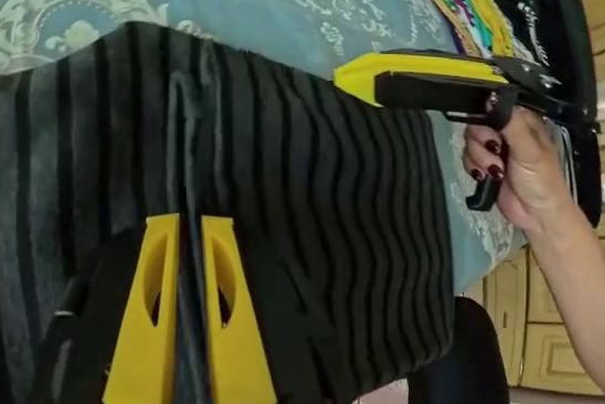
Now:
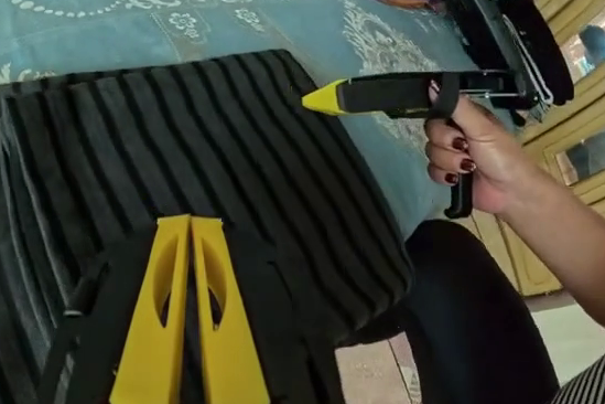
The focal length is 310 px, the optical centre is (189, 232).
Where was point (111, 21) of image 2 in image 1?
[271, 4]
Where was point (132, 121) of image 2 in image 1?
[309, 133]
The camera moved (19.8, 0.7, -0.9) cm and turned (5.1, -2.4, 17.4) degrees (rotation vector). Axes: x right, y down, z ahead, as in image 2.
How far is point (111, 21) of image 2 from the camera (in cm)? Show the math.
Same point in image 1: (271, 4)
Lens distortion: too large to triangulate
Depth ≈ 51.3 cm
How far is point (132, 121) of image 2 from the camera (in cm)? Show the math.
Same point in image 1: (309, 133)
Lens distortion: too large to triangulate
Depth ≈ 37.6 cm
